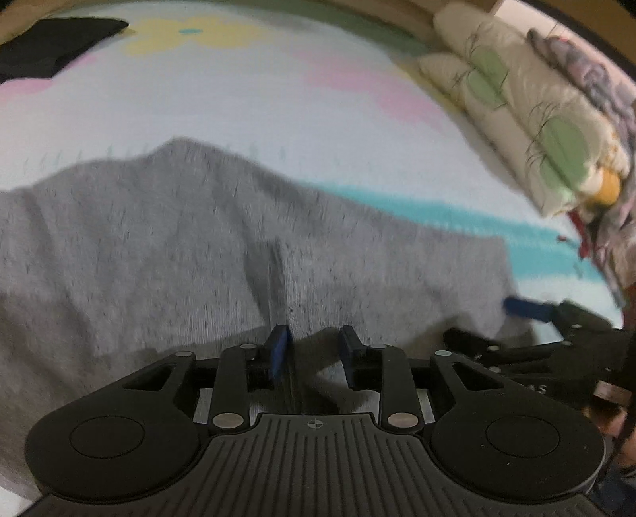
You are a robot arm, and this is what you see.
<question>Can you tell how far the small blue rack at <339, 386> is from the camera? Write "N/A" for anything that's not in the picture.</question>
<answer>N/A</answer>
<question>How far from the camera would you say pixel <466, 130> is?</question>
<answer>50.6 cm</answer>
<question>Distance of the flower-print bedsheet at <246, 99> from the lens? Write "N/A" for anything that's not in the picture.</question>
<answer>27.8 cm</answer>
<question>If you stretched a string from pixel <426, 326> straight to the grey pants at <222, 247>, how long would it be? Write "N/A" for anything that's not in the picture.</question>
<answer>13.9 cm</answer>
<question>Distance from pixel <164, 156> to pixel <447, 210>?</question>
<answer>27.3 cm</answer>
